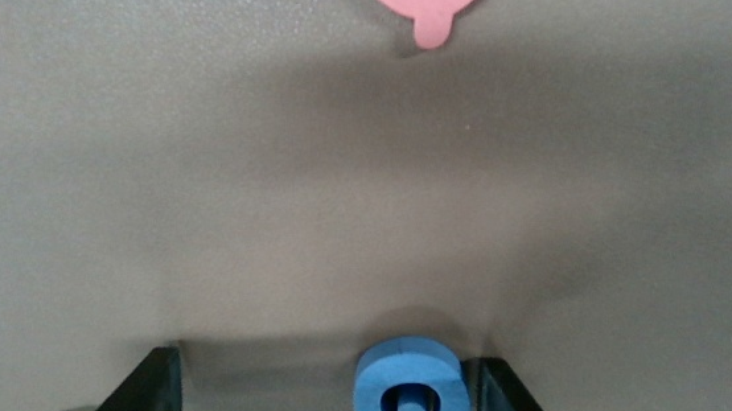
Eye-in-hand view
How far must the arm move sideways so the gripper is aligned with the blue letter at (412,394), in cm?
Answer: right: 2.4
